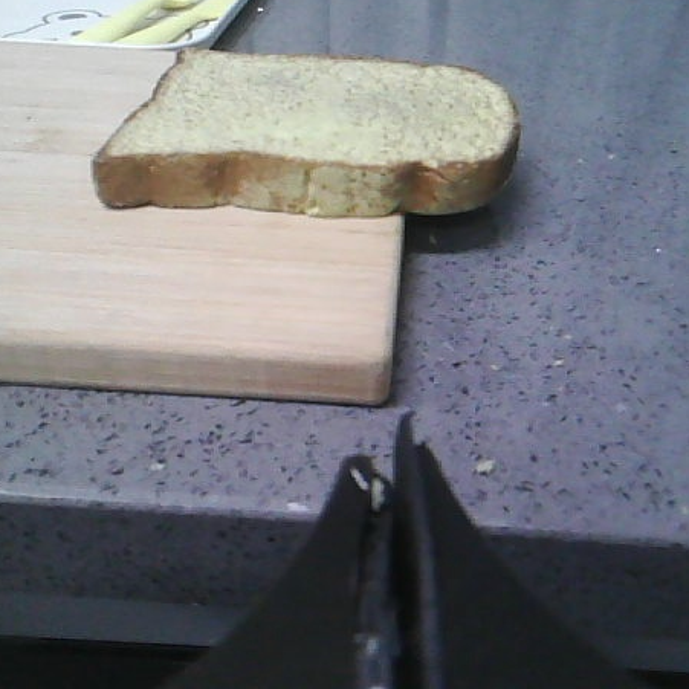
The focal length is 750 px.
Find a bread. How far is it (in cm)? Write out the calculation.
Position in the image: (317, 135)
Edges: (119, 127), (516, 144)
Span in pixels = sqrt((516 - 119)**2 + (144 - 127)**2) = 397 px
Actual span ~ 14.0 cm
Distance from the camera = focal length * actual span / span in pixels = 750 * 14.0 / 397 = 26.4 cm
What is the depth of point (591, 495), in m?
0.18
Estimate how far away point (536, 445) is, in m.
0.19
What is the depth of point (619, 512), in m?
0.17
